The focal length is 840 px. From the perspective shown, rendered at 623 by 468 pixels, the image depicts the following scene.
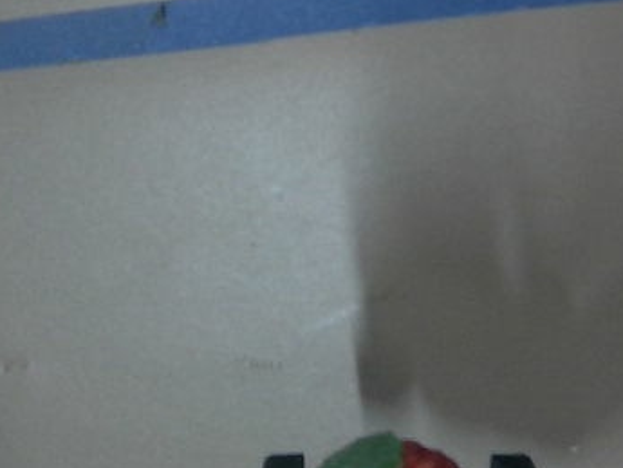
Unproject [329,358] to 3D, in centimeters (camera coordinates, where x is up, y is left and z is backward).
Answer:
(-2.6, -0.4, -17.4)

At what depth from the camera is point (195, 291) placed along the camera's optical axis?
0.18 meters

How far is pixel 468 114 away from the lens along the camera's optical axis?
0.498ft

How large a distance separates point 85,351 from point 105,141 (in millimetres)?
49

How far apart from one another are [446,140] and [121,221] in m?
0.07

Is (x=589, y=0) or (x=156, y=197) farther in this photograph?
(x=156, y=197)

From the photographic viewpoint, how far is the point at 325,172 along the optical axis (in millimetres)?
162

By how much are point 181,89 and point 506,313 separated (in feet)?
0.25

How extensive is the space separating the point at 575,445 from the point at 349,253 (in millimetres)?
59

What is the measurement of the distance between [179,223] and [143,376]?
1.48 inches

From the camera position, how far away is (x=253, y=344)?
17.8 cm

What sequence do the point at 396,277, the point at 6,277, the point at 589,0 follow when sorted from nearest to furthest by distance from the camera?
1. the point at 589,0
2. the point at 396,277
3. the point at 6,277

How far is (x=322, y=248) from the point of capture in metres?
0.17

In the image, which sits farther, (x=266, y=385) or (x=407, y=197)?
(x=266, y=385)

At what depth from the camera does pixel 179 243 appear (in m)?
0.17

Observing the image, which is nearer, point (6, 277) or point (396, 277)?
point (396, 277)

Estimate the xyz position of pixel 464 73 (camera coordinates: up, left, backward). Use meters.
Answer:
(0.029, -0.028, -0.150)

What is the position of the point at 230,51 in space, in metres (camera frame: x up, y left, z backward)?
(0.035, 0.015, -0.160)

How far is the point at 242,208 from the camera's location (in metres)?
0.17

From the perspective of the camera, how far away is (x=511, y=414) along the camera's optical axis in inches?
6.60

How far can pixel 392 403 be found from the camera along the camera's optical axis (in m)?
0.17

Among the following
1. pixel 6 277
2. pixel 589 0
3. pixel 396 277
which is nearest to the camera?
pixel 589 0
